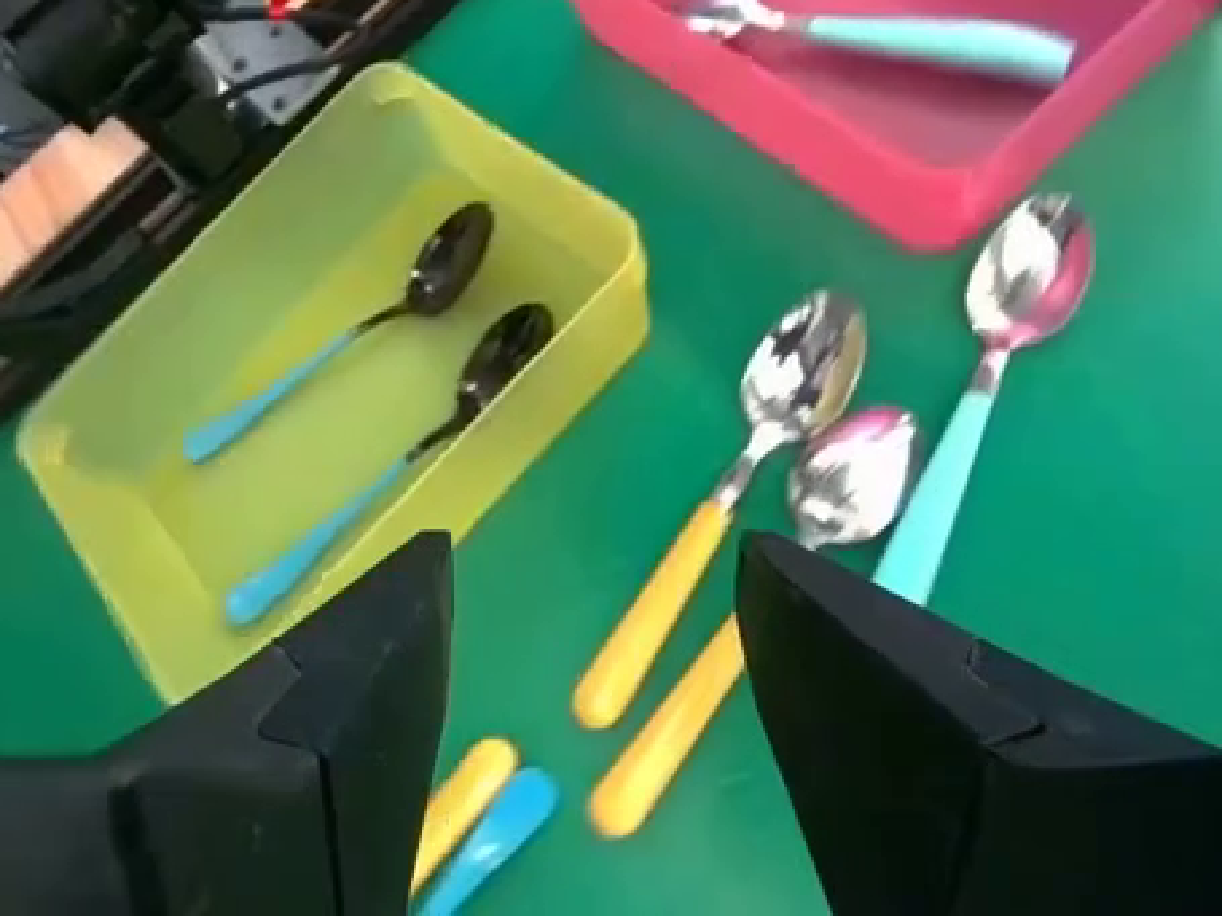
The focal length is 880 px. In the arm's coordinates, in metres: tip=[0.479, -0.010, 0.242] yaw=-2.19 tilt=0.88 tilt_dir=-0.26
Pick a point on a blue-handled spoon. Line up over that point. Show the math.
Blue-handled spoon: at (962, 433)
Where the gripper would land: (827, 742)
Offset right in the image ≈ 0.063 m
Offset up in the image ≈ 0.103 m
Image right, in the arm's axes = (cos(yaw), sin(yaw)) = (cos(-2.19), sin(-2.19)) = (-0.580, -0.814)
Image up, in the arm's axes = (-sin(yaw), cos(yaw)) = (0.814, -0.580)
Move = offset right × image right + offset up × image up = 0.063 × (-0.580, -0.814) + 0.103 × (0.814, -0.580) = (0.047, -0.111) m
Goal = tip + move = (0.479, -0.010) + (0.047, -0.111) = (0.526, -0.121) m
Length of the move = √(0.047² + (-0.111)²) = 0.121 m
Lined up already (within 0.02 m)? 0.121 ≥ 0.02, so no
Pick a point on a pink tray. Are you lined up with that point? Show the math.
Pink tray: at (944, 178)
Where the gripper would land: (827, 742)
Offset right in the image ≈ 0.070 m
Offset up in the image ≈ 0.173 m
Image right, in the arm's axes = (cos(yaw), sin(yaw)) = (cos(-2.19), sin(-2.19)) = (-0.580, -0.814)
Image up, in the arm's axes = (-sin(yaw), cos(yaw)) = (0.814, -0.580)
Move = offset right × image right + offset up × image up = 0.070 × (-0.580, -0.814) + 0.173 × (0.814, -0.580) = (0.100, -0.157) m
Goal = tip + move = (0.479, -0.010) + (0.100, -0.157) = (0.579, -0.167) m
Length of the move = √(0.100² + (-0.157)²) = 0.186 m
Lined up (within 0.02 m)? 0.186 ≥ 0.02, so no
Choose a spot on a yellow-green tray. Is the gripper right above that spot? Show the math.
Yellow-green tray: at (578, 232)
Where the gripper would land: (827, 742)
Offset right in the image ≈ -0.071 m
Offset up in the image ≈ 0.210 m
Image right, in the arm's axes = (cos(yaw), sin(yaw)) = (cos(-2.19), sin(-2.19)) = (-0.580, -0.814)
Image up, in the arm's axes = (-sin(yaw), cos(yaw)) = (0.814, -0.580)
Move = offset right × image right + offset up × image up = -0.071 × (-0.580, -0.814) + 0.210 × (0.814, -0.580) = (0.212, -0.064) m
Goal = tip + move = (0.479, -0.010) + (0.212, -0.064) = (0.691, -0.074) m
Length of the move = √(0.212² + (-0.064)²) = 0.221 m
Lined up (within 0.02 m)? 0.221 ≥ 0.02, so no
